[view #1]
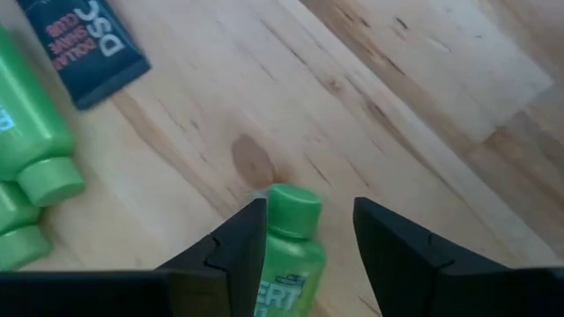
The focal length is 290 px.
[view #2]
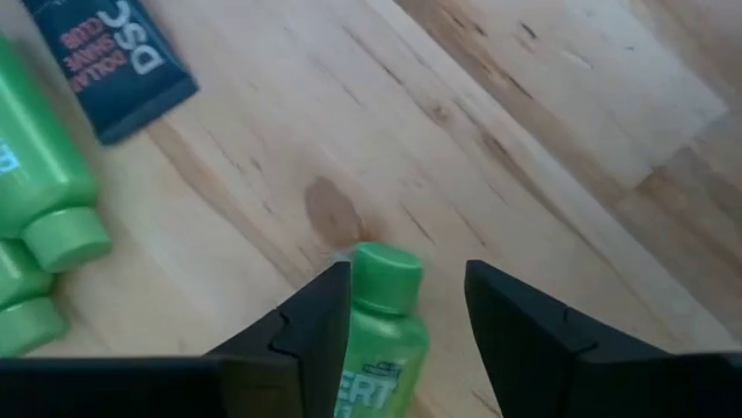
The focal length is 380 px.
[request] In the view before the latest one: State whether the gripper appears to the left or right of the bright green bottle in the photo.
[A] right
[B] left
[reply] [A] right
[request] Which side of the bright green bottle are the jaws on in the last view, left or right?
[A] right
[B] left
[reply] [A] right
